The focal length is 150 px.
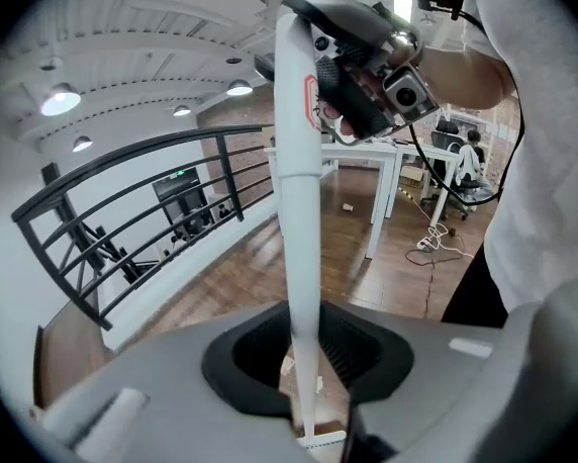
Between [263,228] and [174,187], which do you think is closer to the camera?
[263,228]

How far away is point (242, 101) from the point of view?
3644 millimetres

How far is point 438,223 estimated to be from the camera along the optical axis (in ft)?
3.875

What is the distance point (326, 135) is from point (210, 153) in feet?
20.380

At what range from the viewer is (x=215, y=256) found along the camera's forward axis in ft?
4.011

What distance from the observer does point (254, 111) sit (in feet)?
11.983

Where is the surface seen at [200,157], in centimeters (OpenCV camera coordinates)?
(-372.4, -305.8, 554.3)

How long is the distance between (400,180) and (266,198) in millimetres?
2359

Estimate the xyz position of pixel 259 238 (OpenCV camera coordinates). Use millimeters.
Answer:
(-274, 61, 1395)

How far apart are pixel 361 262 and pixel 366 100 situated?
1044 mm

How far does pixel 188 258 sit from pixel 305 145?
132.8 cm

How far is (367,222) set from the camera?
4.557 feet

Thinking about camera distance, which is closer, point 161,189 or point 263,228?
point 263,228

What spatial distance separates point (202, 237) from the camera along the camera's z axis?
1196 millimetres

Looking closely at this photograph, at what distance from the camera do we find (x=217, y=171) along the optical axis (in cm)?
576.2

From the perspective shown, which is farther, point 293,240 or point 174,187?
point 174,187

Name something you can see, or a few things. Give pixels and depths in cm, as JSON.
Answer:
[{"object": "pole", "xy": [299, 222], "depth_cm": 9.0}]

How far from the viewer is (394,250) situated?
104.0cm
